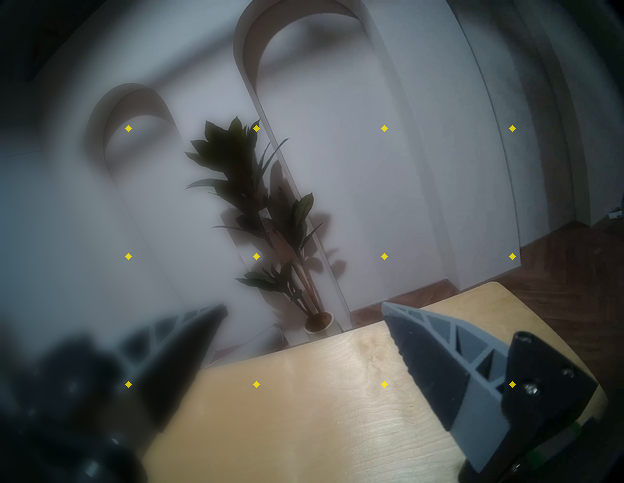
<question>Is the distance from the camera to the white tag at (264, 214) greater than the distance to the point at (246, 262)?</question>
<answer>no</answer>
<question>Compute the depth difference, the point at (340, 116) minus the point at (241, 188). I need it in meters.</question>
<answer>0.24</answer>
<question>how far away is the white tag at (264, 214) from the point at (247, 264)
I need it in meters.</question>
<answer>0.45</answer>
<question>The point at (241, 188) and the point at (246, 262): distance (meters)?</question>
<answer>0.58</answer>
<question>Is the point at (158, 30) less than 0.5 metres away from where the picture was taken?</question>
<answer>no</answer>
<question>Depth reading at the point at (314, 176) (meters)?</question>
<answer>1.57</answer>
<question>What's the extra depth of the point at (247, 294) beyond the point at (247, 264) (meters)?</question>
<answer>0.28</answer>
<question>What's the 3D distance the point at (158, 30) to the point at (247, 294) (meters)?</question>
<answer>1.93</answer>
